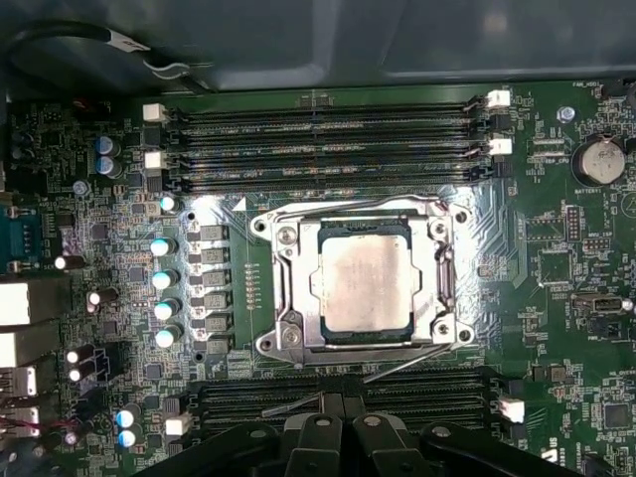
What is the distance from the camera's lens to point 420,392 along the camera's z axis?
0.188 metres

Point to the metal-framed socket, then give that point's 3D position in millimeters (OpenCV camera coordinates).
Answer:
(285,336), at (-14, 42, 181)

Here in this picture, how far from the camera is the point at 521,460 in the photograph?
94mm

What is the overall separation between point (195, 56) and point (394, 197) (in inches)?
4.11

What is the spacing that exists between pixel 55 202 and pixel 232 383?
12.0 centimetres

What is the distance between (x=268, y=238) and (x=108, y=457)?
0.432 ft

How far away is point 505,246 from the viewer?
0.189 m

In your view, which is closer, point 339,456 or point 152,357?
point 339,456

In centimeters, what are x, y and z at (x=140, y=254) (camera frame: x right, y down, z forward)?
(-8.3, 0.5, 18.6)

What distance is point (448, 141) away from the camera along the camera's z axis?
0.184 m

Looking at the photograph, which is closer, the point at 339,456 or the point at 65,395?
the point at 339,456

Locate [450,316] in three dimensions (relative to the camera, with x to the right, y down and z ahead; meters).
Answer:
(0.063, 0.034, 0.184)

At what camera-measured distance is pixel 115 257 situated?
0.609 feet

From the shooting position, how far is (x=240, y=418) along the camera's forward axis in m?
0.184

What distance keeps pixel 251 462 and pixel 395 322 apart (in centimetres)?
9.8

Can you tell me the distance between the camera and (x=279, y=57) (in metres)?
0.162

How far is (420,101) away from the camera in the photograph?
7.24 inches

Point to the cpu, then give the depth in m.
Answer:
(367, 286), 0.180 m
